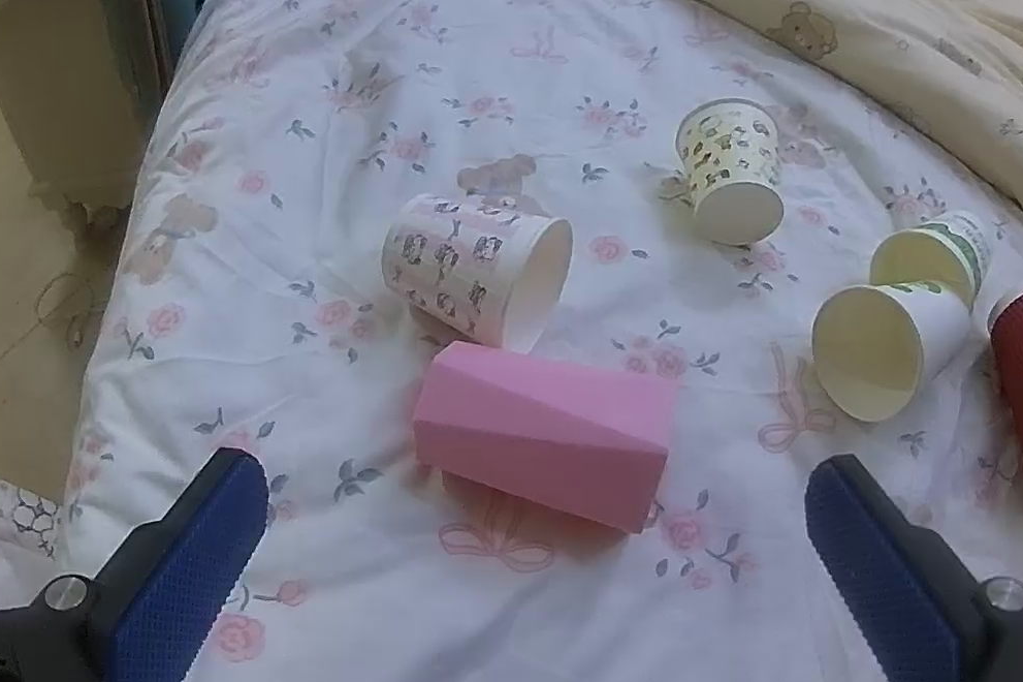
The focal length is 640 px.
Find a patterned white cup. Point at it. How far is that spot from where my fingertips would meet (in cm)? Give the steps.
Where the fingertips would meet: at (532, 440), depth ≈ 13.1 cm
Patterned white cup: at (487, 271), depth ≈ 27.0 cm
Forward = object depth − fingertip depth = 27.0 − 13.1 = 13.9 cm
Right of the fingertips ≈ -1.9 cm
Down from the fingertips ≈ -3.6 cm
Total distance = √(forward² + right² + down²) = √(13.9² + (-1.9)² + (-3.6)²) = 14.5 cm
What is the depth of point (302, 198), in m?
0.352
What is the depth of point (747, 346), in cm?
33.2
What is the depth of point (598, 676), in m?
0.210
